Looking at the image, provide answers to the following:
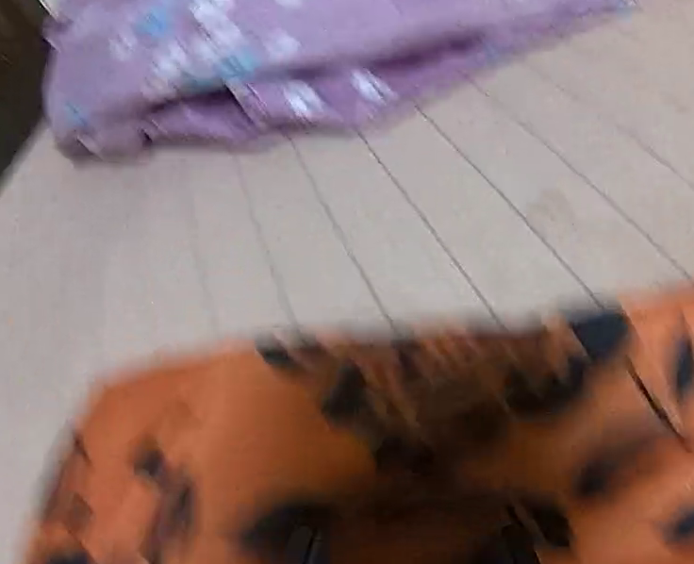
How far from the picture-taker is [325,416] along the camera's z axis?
0.480ft

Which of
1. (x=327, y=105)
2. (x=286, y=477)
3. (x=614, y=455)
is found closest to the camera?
(x=614, y=455)

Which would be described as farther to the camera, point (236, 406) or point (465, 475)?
point (236, 406)

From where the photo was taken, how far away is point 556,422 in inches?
4.84

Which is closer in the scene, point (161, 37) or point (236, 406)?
point (236, 406)

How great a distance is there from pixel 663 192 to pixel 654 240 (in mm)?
27

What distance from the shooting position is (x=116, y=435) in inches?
6.24

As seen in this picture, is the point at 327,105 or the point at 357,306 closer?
the point at 357,306

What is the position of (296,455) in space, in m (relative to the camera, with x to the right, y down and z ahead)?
(-0.013, 0.044, 0.145)

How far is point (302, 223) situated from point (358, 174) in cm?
3.7

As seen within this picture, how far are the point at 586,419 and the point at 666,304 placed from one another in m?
0.03

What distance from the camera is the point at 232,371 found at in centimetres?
16.3

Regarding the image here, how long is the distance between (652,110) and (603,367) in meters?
0.18

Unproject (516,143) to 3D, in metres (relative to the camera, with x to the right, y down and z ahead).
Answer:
(0.076, -0.066, 0.257)

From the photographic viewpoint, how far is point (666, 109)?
23.8 cm

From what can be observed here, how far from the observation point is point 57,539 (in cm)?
14.4

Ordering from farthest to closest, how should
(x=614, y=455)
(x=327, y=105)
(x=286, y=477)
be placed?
(x=327, y=105) → (x=286, y=477) → (x=614, y=455)

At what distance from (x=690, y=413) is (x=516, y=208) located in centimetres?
13.5

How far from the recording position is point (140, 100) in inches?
13.44

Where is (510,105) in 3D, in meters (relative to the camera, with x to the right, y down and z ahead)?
(0.080, -0.092, 0.278)

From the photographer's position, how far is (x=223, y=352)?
0.556 ft

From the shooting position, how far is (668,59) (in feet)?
0.86

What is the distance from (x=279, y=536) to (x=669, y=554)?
95mm
